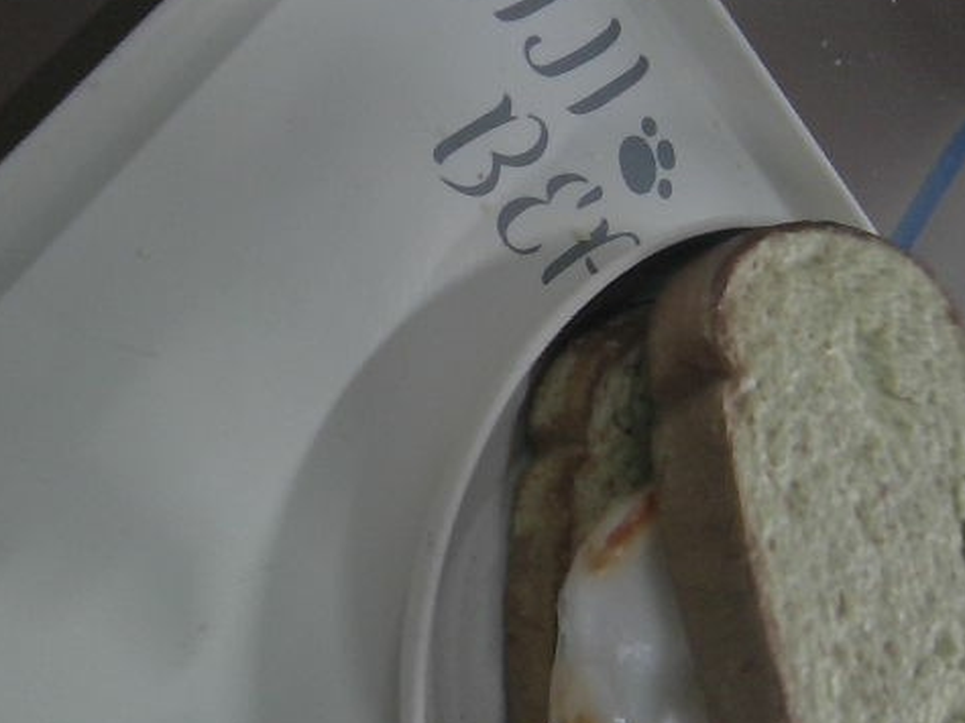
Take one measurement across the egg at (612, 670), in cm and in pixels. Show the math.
Actual span ≈ 2.8 cm
Edge pixels: (550, 686), (688, 651)
Apparent span = √((688 - 550)² + (686 - 651)²) = 142 px
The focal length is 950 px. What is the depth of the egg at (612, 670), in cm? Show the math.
Depth = focal length · actual span / apparent span = 950 · 2.8 / 142 = 18.7 cm
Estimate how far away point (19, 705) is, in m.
0.168
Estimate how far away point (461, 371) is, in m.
0.213
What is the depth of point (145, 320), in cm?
17.9
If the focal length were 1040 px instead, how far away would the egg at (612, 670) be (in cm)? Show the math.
Depth = focal length · actual span / apparent span = 1040 · 2.8 / 142 = 20.5 cm
